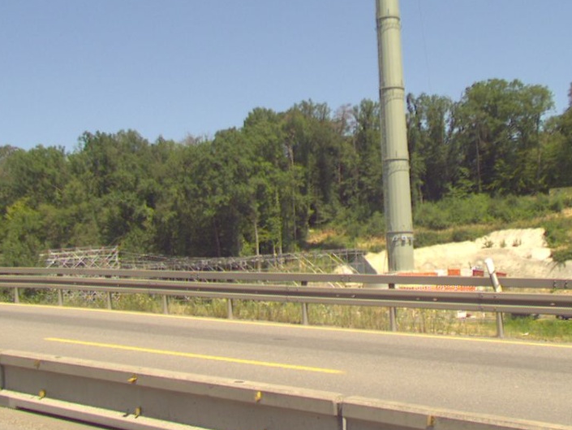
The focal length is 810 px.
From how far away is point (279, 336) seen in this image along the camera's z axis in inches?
533

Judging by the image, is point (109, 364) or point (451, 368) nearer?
point (451, 368)

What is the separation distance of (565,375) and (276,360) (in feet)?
11.5

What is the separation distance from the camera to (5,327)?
15319 mm

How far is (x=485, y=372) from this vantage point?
938 centimetres

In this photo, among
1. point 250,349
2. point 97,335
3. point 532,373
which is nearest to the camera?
point 532,373

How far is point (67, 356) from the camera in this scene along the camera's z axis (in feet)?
36.5

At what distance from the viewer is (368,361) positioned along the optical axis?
413 inches

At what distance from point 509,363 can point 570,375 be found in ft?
3.44

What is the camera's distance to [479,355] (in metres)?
10.7

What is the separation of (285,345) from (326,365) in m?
2.09

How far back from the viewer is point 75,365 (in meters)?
10.3

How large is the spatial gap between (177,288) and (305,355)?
6.91 metres

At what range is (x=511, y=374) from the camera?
30.4 feet

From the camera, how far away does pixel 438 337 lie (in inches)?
503

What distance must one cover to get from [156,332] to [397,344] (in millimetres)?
4498

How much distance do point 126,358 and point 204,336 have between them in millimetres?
2780

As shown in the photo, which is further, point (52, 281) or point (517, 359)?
point (52, 281)

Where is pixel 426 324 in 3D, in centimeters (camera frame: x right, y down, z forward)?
(264, 201, 1524)

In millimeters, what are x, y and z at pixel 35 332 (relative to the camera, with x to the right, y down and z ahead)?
(-4446, 2035, 14252)

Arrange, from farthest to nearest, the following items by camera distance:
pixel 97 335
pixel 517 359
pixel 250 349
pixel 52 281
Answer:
pixel 52 281, pixel 97 335, pixel 250 349, pixel 517 359

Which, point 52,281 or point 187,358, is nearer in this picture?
point 187,358

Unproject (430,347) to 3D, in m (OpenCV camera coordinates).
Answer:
(2.09, 1.87, 11.74)
